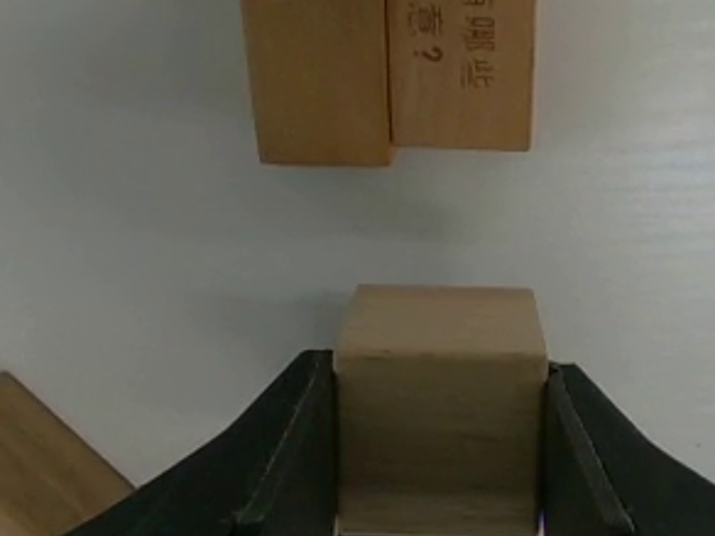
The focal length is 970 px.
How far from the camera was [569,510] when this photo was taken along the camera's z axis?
0.105 meters

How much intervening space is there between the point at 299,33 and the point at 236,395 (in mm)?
93

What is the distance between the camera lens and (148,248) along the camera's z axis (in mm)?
206

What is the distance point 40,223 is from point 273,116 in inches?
2.60

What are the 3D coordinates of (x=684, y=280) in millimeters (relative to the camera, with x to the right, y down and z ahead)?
(65, 2, 187)

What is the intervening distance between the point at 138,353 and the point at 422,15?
107mm

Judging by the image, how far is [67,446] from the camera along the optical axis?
0.233 metres

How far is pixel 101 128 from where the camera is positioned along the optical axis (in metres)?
0.194

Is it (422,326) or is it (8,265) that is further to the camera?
(8,265)

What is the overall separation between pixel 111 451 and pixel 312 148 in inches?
4.18

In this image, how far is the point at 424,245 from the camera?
7.62 inches

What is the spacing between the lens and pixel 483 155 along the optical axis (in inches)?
7.14

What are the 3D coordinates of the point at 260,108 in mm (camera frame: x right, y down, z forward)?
(-17, -28, 170)

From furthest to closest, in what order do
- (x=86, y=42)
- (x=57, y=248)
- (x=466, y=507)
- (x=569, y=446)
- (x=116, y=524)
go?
(x=57, y=248), (x=86, y=42), (x=466, y=507), (x=569, y=446), (x=116, y=524)

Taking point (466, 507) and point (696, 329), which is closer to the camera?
point (466, 507)

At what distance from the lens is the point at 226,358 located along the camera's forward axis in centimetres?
21.8

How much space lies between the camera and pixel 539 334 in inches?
5.51

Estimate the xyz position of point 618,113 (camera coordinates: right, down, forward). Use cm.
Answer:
(4.8, -2.8, 17.2)

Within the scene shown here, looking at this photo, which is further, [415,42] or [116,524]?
[415,42]

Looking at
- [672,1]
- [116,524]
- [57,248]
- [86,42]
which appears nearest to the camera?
[116,524]

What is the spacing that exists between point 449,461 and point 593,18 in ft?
0.265

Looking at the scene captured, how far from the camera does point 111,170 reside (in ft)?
0.649

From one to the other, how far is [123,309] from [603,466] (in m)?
0.142
